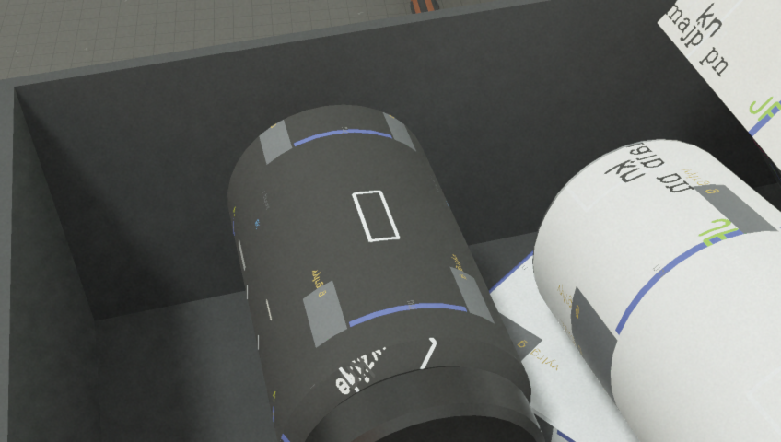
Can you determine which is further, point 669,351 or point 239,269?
point 239,269

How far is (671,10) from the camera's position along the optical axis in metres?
0.336

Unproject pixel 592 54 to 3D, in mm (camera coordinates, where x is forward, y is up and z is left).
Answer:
(380, 63, -77)

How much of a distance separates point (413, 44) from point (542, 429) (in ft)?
0.466

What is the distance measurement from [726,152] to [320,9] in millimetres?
253

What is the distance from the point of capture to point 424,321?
24.2 cm

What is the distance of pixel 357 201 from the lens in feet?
0.903

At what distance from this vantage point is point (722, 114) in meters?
0.420

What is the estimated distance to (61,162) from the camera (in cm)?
35.1

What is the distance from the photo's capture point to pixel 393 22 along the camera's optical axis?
34.9 centimetres

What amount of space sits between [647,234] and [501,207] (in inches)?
6.83

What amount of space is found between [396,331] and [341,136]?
79 millimetres

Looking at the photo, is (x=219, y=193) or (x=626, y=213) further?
(x=219, y=193)

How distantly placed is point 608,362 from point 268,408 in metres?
0.163

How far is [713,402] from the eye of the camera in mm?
211

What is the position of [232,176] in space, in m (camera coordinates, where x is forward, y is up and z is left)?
(0.316, 0.014, 0.050)

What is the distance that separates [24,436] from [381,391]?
90mm

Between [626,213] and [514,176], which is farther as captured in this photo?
[514,176]

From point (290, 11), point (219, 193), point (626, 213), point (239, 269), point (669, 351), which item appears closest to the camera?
point (669, 351)

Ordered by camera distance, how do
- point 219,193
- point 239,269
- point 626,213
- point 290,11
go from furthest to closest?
point 290,11 > point 239,269 > point 219,193 > point 626,213

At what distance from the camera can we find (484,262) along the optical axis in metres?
0.426

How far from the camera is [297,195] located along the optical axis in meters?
0.283

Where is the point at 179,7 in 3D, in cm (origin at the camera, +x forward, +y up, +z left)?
(58.3, 12.4, 12.3)
